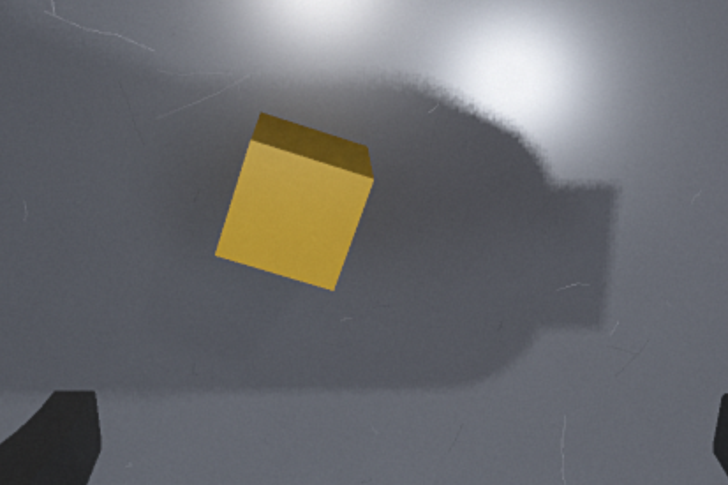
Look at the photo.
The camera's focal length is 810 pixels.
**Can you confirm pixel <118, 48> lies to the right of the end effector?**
nope

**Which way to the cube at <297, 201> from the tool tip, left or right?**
With the gripper as reference, the cube at <297, 201> sits to the left.

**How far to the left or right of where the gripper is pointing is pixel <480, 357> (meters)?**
The arm's lateral step to align the jaws with pixel <480, 357> is 0.021 m right.

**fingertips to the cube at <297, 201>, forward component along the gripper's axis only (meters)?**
The along-axis distance from the fingertips to the cube at <297, 201> works out to 0.025 m.

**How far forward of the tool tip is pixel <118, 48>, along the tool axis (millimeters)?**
The along-axis distance from the fingertips to pixel <118, 48> works out to 49 mm.

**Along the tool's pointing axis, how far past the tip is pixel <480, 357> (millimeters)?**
The fingertips would draw even with pixel <480, 357> after a forward move of 49 mm.

